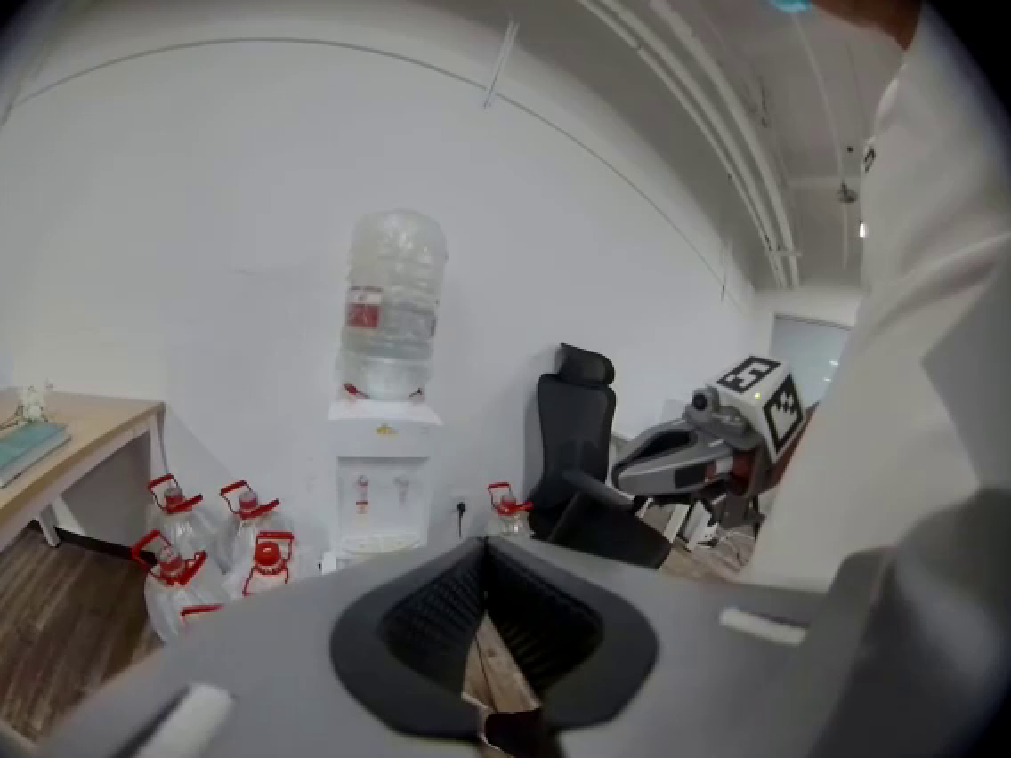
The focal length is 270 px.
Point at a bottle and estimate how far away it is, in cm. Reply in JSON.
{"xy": [396, 246], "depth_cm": 56.8}
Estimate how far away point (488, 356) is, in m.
1.044
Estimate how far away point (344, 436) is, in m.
0.612
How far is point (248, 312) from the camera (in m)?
0.654
